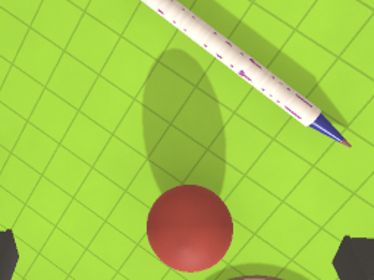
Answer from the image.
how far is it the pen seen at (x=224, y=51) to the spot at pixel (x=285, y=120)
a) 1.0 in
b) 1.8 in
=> b
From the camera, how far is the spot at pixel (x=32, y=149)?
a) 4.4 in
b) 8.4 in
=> b
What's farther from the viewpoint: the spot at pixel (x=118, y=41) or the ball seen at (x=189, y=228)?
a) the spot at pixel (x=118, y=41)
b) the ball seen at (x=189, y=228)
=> a
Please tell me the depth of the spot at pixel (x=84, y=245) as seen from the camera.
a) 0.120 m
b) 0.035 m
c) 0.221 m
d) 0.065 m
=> c
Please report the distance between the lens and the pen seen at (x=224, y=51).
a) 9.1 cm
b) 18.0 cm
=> b
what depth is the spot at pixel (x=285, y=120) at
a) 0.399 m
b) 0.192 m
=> b
